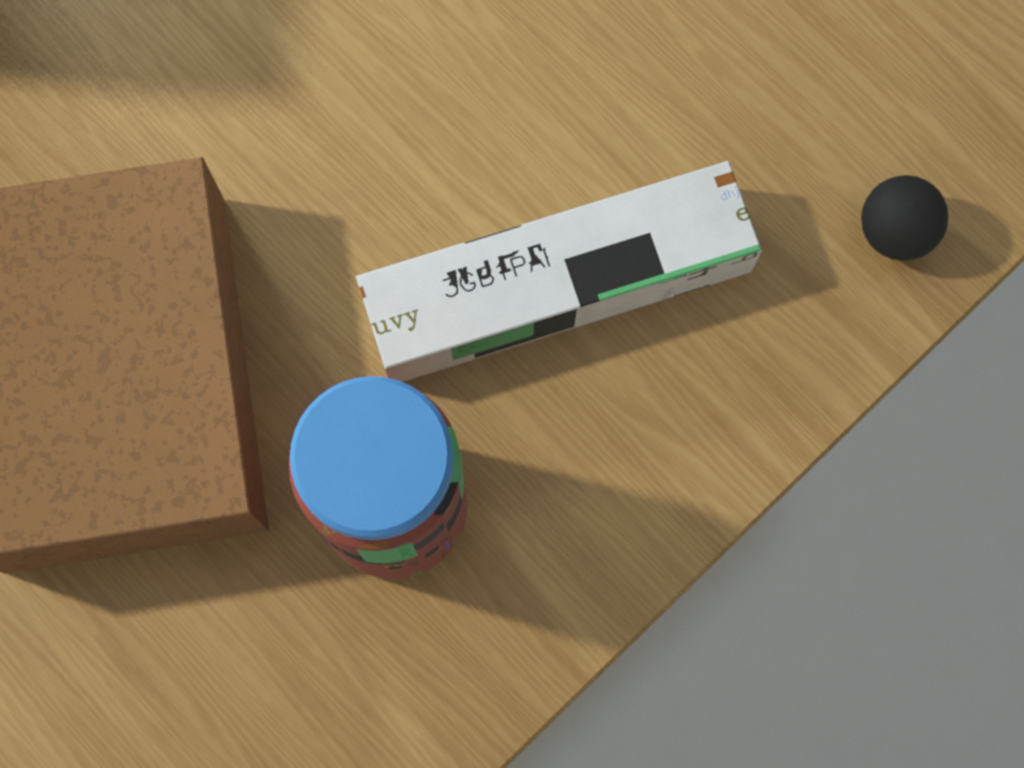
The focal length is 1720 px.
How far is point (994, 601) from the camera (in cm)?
148.1
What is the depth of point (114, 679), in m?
0.776
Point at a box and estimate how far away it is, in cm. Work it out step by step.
Pixel: (559, 272)
Endpoints: (373, 331), (747, 213)
Apparent size = √((747 − 373)² + (331 − 213)²) = 392 px
True size ≈ 17.8 cm
Distance from the camera = focal length × true size ÷ apparent size = 1720 × 17.8 ÷ 392 = 78.1 cm
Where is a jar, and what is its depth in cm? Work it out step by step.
Pixel: (380, 476)
Endpoints: (318, 529), (449, 421)
Apparent size = √((449 − 318)² + (529 − 421)²) = 170 px
True size ≈ 6.7 cm
Distance from the camera = focal length × true size ÷ apparent size = 1720 × 6.7 ÷ 170 = 67.8 cm
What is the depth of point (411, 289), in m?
0.776
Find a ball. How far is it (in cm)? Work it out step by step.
Pixel: (904, 218)
Endpoints: (873, 248), (935, 187)
Apparent size = √((935 − 873)² + (248 − 187)²) = 87 px
True size ≈ 3.9 cm
Distance from the camera = focal length × true size ÷ apparent size = 1720 × 3.9 ÷ 87 = 77.1 cm
